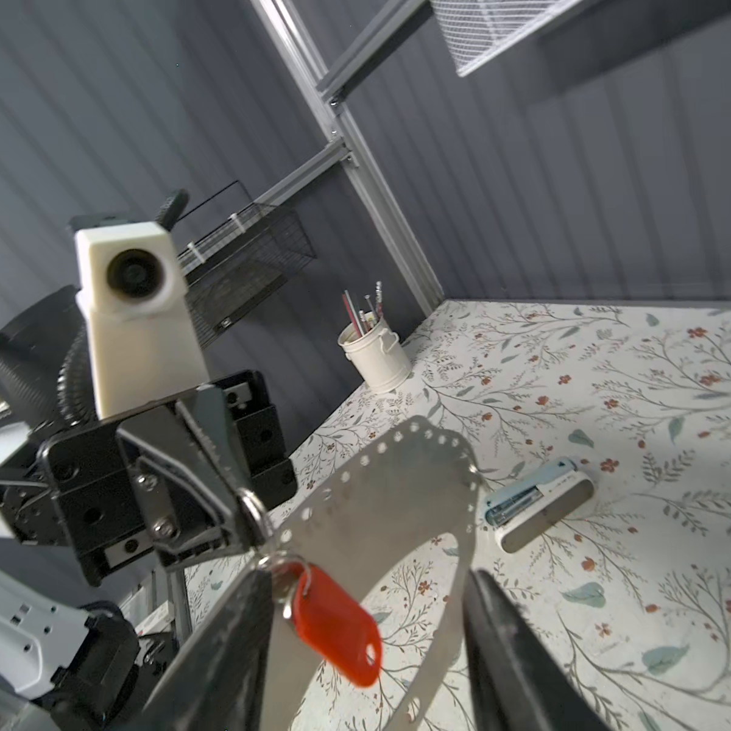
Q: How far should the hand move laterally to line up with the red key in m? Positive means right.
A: -0.009
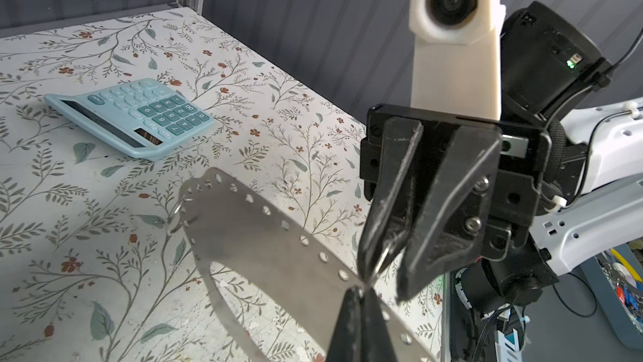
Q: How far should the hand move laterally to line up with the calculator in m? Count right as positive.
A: -0.281
